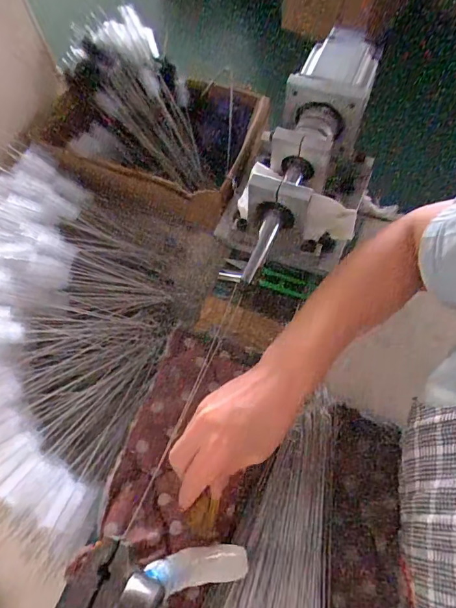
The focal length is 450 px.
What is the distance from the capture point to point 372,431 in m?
0.466

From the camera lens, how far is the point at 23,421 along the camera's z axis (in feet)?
1.293

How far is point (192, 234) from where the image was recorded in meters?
0.610

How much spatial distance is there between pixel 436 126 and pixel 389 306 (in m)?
0.264

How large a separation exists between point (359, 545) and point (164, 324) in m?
0.310

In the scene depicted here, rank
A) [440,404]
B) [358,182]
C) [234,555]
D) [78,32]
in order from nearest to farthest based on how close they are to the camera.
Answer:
[440,404], [234,555], [358,182], [78,32]

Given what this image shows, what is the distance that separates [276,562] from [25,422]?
269 millimetres

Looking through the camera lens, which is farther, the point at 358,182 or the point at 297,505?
the point at 358,182

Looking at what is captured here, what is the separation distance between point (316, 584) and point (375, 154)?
1.509 feet

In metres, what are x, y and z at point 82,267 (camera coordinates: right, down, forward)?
(-0.161, -0.040, 0.493)

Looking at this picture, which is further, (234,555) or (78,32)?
(78,32)

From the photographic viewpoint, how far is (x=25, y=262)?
1.450 feet

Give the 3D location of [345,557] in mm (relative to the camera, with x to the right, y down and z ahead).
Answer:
(113, 244, 427)

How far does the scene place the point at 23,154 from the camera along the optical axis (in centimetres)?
55.0

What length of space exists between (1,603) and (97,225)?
400mm

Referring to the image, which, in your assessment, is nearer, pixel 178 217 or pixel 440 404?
pixel 440 404

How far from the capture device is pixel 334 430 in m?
0.465

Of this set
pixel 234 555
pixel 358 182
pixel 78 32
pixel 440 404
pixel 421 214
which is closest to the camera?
pixel 440 404

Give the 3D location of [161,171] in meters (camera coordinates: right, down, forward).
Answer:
(-0.098, -0.195, 0.654)

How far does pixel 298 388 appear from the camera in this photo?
0.360m

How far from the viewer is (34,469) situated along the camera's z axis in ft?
1.260

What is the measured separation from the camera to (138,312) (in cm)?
52.6

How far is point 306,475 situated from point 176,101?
1.719ft
